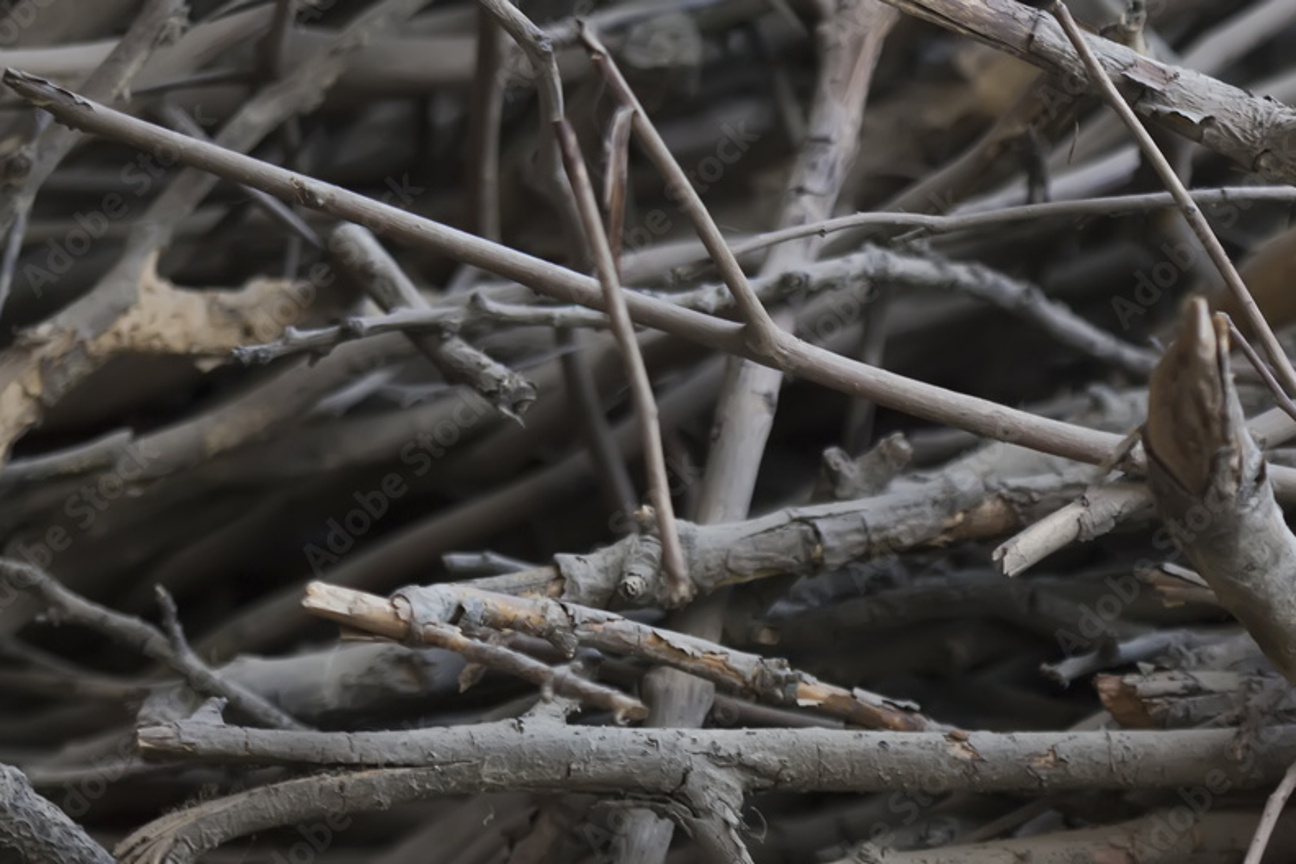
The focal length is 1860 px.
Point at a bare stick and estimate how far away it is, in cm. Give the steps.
Location: (629, 360)
Edges: (567, 121), (688, 599)
Size in pixels = √((688 − 567)² + (599 − 121)²) = 493 px
True size ≈ 21.0 cm
Depth = focal length × true size ÷ size in pixels = 1860 × 21.0 ÷ 493 = 79.2 cm
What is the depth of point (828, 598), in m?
1.02
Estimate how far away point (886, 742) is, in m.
0.85
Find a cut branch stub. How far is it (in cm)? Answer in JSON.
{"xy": [1291, 589], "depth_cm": 71.7}
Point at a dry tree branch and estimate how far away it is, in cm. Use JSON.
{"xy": [661, 315], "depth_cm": 85.0}
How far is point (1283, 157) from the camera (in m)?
0.81
